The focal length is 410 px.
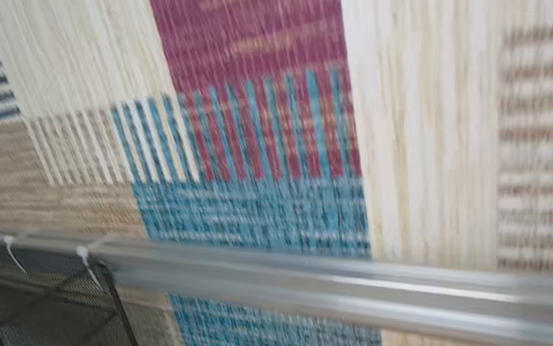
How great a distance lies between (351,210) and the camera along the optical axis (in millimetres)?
263

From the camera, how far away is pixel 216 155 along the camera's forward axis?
307 millimetres

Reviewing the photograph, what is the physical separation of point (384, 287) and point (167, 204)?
19.8cm

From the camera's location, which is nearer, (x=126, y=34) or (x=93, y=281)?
(x=126, y=34)

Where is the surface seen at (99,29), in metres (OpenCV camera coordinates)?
(-0.128, -0.095, 0.325)

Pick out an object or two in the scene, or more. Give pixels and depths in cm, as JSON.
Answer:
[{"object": "back wall", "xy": [411, 65], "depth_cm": 22.0}]

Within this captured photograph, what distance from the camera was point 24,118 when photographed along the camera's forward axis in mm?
415

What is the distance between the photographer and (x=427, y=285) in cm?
22.2

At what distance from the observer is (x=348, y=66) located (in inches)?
9.34

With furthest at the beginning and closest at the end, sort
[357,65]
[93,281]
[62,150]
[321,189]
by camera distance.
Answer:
[62,150] → [93,281] → [321,189] → [357,65]

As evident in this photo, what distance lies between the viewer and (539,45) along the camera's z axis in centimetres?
19.0

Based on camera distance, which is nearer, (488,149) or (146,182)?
(488,149)

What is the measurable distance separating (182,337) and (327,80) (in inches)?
11.40

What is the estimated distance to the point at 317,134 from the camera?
260 millimetres

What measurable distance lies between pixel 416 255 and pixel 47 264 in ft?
1.17

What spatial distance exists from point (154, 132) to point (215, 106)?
0.217ft

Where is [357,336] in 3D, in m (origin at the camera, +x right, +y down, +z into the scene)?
(0.060, 0.114, 0.294)

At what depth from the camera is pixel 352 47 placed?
0.23m
